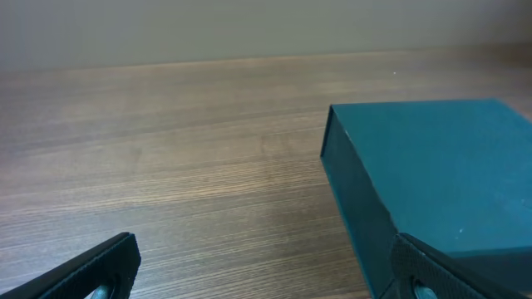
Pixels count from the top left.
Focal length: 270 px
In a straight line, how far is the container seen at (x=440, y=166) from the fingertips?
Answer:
20.0 cm
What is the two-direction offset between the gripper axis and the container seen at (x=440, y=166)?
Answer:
14.8 cm to the right / 4.0 cm down
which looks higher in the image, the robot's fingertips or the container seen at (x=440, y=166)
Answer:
the container seen at (x=440, y=166)
